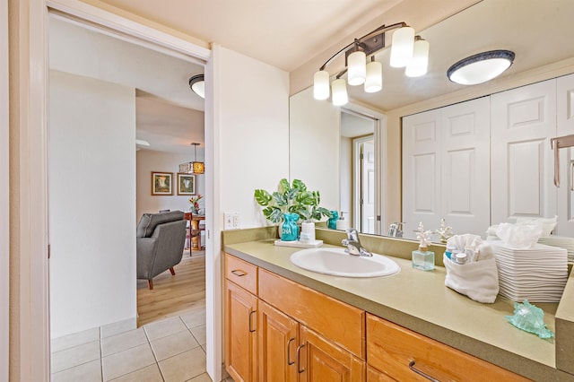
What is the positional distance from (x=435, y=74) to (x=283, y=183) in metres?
1.14

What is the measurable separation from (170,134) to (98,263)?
2953mm

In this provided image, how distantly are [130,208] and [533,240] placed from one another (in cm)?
272

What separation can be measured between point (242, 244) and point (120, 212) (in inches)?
54.6

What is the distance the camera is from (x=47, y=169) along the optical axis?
1.17m

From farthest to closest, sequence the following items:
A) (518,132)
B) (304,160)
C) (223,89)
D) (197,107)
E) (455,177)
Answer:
(197,107) > (304,160) > (223,89) > (455,177) > (518,132)

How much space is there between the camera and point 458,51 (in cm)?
115

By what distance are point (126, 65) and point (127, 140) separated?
2.14ft

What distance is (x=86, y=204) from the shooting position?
213cm

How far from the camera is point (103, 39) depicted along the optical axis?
5.38 ft

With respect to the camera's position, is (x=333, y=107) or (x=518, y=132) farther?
(x=333, y=107)

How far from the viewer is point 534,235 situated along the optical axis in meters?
0.78

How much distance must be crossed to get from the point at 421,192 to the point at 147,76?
234cm

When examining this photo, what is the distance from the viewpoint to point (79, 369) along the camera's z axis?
1.71 m

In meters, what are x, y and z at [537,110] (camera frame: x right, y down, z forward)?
(0.95, -0.30, 0.94)

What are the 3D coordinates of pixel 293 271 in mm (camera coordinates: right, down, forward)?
(29, 349, 1076)

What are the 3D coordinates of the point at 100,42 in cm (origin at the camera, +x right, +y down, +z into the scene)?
(-127, -101, 168)

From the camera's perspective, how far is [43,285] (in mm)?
1128

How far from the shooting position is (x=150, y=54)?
183 cm

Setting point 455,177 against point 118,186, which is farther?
point 118,186

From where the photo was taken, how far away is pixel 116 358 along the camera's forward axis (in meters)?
1.83

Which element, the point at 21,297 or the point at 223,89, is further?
the point at 223,89

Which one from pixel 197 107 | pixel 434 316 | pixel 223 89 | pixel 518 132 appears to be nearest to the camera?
pixel 434 316
